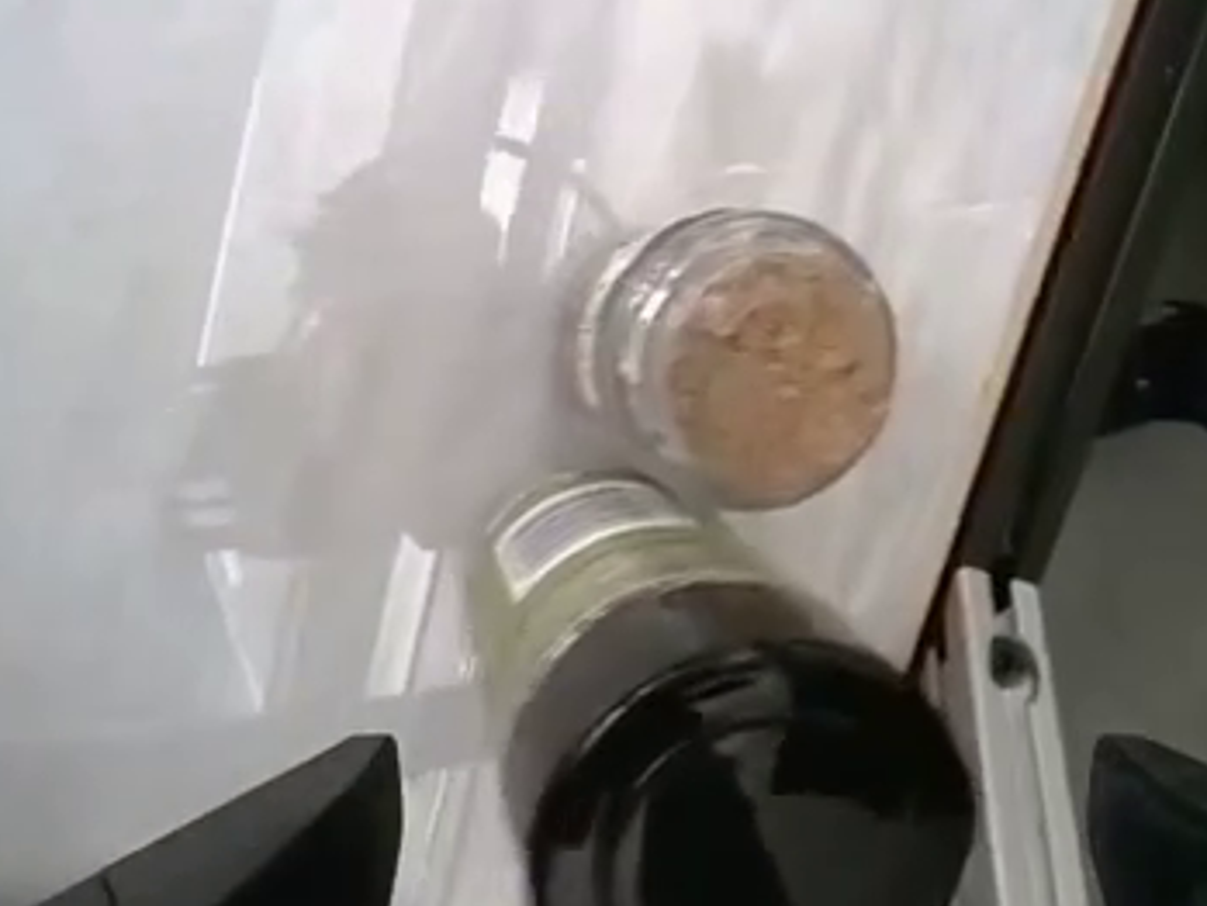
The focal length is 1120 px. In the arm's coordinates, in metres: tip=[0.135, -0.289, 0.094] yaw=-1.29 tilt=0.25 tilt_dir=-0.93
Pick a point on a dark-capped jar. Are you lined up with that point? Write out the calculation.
Dark-capped jar: at (731, 814)
Going straight down, the gripper lands at: (757, 792)
Error right in the image ≈ -0.004 m
Error up in the image ≈ 0.001 m
Image right, in the arm's axes = (cos(yaw), sin(yaw)) = (cos(-1.29), sin(-1.29)) = (0.277, -0.961)
Image up, in the arm's axes = (-sin(yaw), cos(yaw)) = (0.961, 0.277)
Move = error right × image right + error up × image up = -0.004 × (0.277, -0.961) + 0.001 × (0.961, 0.277) = (0.000, 0.004) m
Target = tip + move = (0.135, -0.289) + (0.000, 0.004) = (0.135, -0.285) m
Distance to move = √(0.000² + 0.004²) = 0.004 m
Lined up (within 0.02 m)? 0.004 < 0.02, so yes
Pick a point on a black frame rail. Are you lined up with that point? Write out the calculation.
Black frame rail: at (1053, 382)
Going straight down, the gripper lands at: (757, 792)
Error right in the image ≈ 0.093 m
Error up in the image ≈ 0.030 m
Image right, in the arm's axes = (cos(yaw), sin(yaw)) = (cos(-1.29), sin(-1.29)) = (0.277, -0.961)
Image up, in the arm's axes = (-sin(yaw), cos(yaw)) = (0.961, 0.277)
Move = error right × image right + error up × image up = 0.093 × (0.277, -0.961) + 0.030 × (0.961, 0.277) = (0.055, -0.081) m
Target = tip + move = (0.135, -0.289) + (0.055, -0.081) = (0.190, -0.370) m
Distance to move = √(0.055² + (-0.081)²) = 0.098 m
Lined up (within 0.02 m)? 0.098 ≥ 0.02, so no
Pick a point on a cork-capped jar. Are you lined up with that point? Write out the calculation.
Cork-capped jar: at (731, 306)
Going straight down, the gripper lands at: (757, 792)
Error right in the image ≈ 0.010 m (measured parallel to the ground, though from here the point appears left of the landing spot)
Error up in the image ≈ 0.046 m
Image right, in the arm's axes = (cos(yaw), sin(yaw)) = (cos(-1.29), sin(-1.29)) = (0.277, -0.961)
Image up, in the arm's axes = (-sin(yaw), cos(yaw)) = (0.961, 0.277)
Move = error right × image right + error up × image up = 0.010 × (0.277, -0.961) + 0.046 × (0.961, 0.277) = (0.047, 0.003) m
Target = tip + move = (0.135, -0.289) + (0.047, 0.003) = (0.182, -0.286) m
Distance to move = √(0.047² + 0.003²) = 0.047 m
Lined up (within 0.02 m)? 0.047 ≥ 0.02, so no
